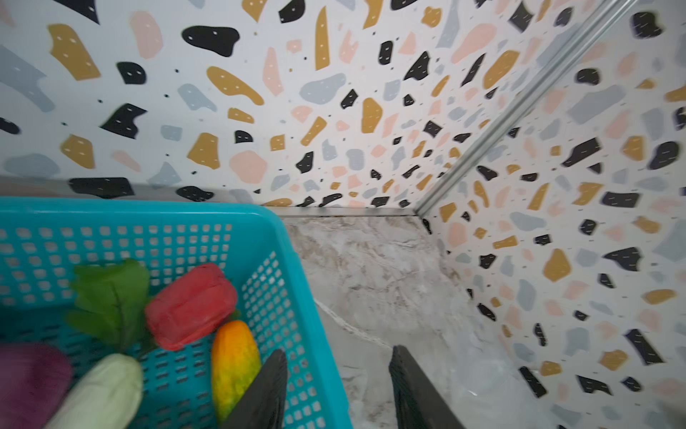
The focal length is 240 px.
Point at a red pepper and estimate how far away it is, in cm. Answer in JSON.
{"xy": [194, 304], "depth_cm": 22.0}
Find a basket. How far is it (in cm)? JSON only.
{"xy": [58, 234], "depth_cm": 18.6}
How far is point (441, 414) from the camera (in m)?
0.062
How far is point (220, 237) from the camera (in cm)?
25.7
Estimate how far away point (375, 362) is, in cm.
34.2
